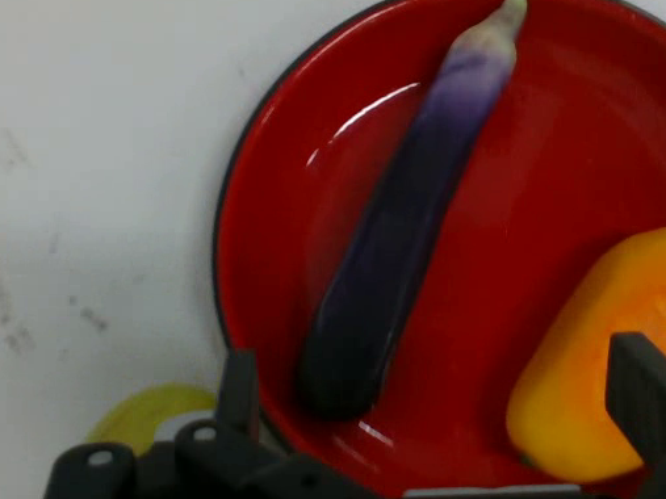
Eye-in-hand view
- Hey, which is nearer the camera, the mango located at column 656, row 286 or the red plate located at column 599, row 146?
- the mango
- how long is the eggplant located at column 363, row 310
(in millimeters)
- 181 mm
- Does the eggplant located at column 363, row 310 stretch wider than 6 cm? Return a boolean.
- false
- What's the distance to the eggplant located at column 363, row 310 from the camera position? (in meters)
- 0.316 m
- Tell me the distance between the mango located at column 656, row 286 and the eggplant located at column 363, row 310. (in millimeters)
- 109 mm
